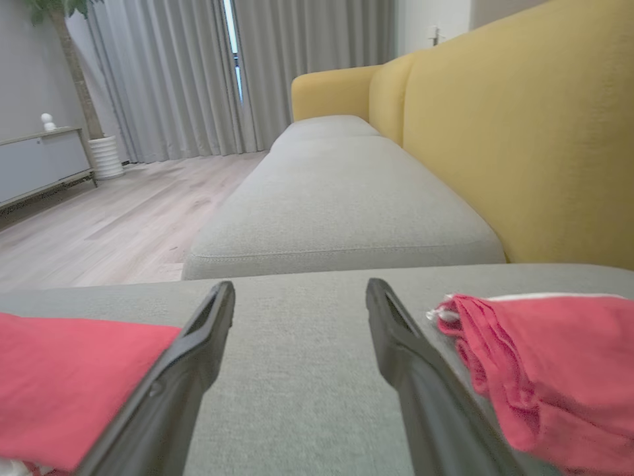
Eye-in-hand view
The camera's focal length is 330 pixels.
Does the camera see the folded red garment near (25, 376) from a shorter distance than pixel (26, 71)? Yep
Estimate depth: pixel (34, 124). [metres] 2.456 metres
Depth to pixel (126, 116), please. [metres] 3.484 metres
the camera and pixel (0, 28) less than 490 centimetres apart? Yep
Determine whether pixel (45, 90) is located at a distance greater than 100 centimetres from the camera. Yep
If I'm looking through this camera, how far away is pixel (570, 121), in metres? 0.451 metres
